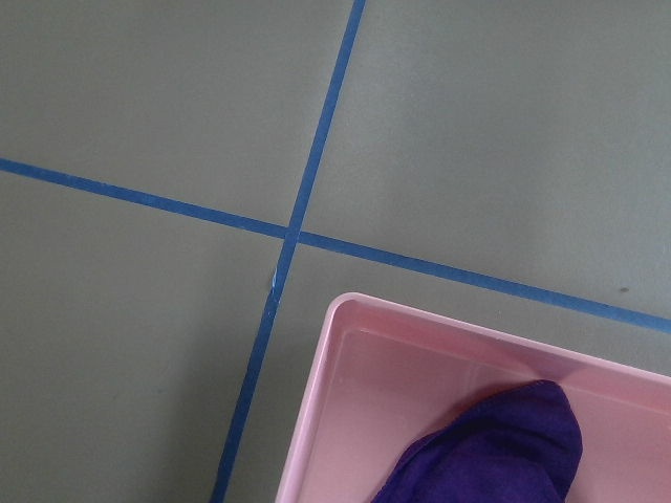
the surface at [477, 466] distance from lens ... 0.308 metres
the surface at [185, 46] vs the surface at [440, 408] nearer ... The surface at [440, 408]
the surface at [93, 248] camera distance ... 0.386 metres
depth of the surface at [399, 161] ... 0.400 metres
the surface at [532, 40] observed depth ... 0.425 metres
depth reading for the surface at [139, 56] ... 0.424 metres
